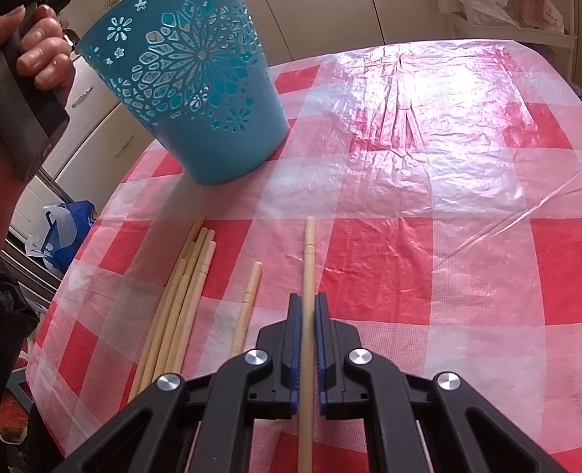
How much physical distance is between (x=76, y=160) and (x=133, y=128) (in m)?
0.35

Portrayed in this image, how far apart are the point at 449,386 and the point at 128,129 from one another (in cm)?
147.2

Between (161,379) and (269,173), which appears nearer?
(161,379)

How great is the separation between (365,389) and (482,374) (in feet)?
0.19

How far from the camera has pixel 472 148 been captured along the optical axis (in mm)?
145

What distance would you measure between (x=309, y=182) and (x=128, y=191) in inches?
9.31

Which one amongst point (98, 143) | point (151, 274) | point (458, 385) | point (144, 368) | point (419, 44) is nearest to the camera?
point (458, 385)

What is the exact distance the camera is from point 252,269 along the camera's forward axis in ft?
0.52

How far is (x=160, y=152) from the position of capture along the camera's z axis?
314 mm

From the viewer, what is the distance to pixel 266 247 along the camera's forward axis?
0.543 ft

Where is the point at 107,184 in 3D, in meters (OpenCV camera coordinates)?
(-0.845, -0.233, 1.074)

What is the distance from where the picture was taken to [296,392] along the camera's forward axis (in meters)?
0.07

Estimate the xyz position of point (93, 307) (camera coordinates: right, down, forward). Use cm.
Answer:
(-17.7, 6.3, 19.9)

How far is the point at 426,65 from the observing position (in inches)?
8.53

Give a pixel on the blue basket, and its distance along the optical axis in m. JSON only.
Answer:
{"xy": [189, 66], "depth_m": 0.137}

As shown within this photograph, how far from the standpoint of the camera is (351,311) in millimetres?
124

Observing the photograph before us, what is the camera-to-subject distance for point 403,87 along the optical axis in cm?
20.8
